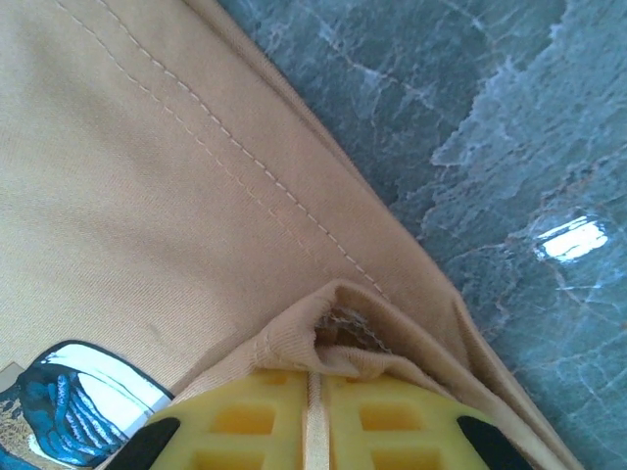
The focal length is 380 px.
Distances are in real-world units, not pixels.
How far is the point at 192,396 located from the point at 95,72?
8.0 cm

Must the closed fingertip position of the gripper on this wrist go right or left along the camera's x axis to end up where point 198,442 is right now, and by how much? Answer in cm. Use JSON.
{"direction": "left", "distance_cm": 1.8}

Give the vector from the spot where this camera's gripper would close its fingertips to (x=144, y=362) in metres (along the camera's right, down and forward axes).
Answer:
(-0.047, 0.000, 0.008)

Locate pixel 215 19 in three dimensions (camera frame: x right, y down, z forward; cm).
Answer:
(-1.8, -3.7, 6.6)

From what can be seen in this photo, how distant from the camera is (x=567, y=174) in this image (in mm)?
67

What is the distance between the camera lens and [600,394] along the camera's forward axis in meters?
0.082

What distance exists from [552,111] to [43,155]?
0.327 ft

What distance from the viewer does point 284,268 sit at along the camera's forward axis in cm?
8.2

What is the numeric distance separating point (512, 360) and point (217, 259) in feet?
0.223

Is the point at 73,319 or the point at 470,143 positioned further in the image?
the point at 73,319

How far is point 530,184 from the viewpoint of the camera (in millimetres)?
68

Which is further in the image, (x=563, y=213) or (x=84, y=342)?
(x=84, y=342)

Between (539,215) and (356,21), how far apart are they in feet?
0.156

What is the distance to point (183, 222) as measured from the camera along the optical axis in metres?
0.082

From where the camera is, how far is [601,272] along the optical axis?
72 millimetres

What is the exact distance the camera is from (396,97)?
0.219 ft

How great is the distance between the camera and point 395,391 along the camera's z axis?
0.238ft

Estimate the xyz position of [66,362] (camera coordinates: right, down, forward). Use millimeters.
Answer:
(-71, 37, 108)

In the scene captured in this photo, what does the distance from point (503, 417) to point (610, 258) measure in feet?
0.129

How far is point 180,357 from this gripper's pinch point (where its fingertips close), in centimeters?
3.6

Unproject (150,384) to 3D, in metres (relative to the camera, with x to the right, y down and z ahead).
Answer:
(-0.046, 0.042, 0.106)

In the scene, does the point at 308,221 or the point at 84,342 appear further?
the point at 84,342

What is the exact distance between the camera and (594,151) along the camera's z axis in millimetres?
65

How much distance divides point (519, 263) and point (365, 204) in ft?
0.106

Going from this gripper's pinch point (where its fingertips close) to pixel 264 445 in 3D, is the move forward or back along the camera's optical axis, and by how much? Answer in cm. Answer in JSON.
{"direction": "back", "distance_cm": 3.7}
